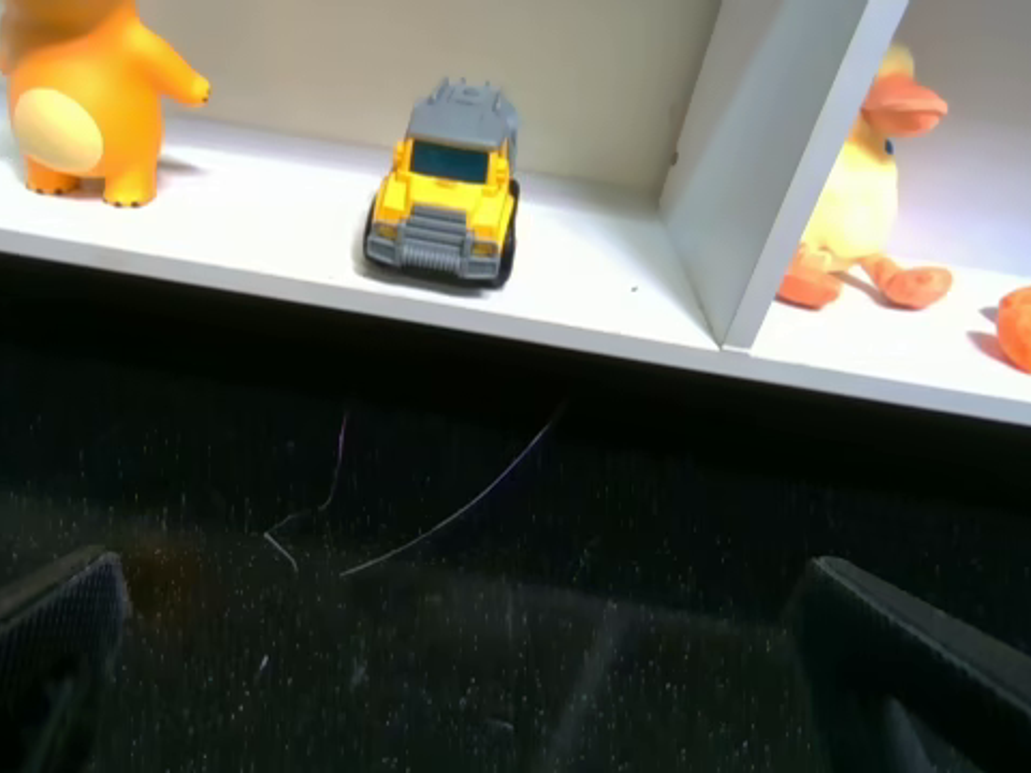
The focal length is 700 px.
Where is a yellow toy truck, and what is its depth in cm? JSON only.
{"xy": [443, 183], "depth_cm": 28.5}
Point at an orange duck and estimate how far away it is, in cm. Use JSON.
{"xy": [86, 91], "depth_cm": 29.5}
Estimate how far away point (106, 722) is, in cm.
22.6
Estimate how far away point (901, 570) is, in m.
0.332
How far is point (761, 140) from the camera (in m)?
0.292
